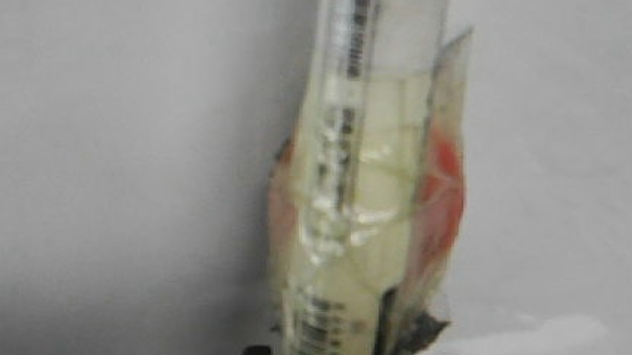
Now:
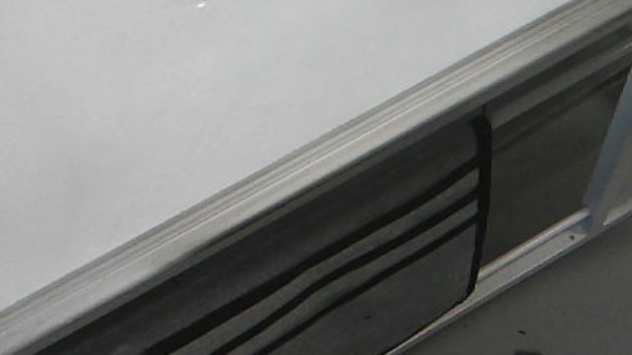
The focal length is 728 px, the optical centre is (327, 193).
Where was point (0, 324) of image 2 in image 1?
out of view
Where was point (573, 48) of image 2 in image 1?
out of view
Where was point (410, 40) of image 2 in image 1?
out of view
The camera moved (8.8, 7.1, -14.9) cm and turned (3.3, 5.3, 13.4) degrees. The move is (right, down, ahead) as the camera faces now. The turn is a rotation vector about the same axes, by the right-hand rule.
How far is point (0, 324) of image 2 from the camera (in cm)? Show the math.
Same point in image 1: out of view, so can't triangulate
Depth by eye ~ 30.3 cm
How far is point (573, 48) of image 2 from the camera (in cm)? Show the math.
Same point in image 1: out of view, so can't triangulate
Depth by eye ~ 36.0 cm
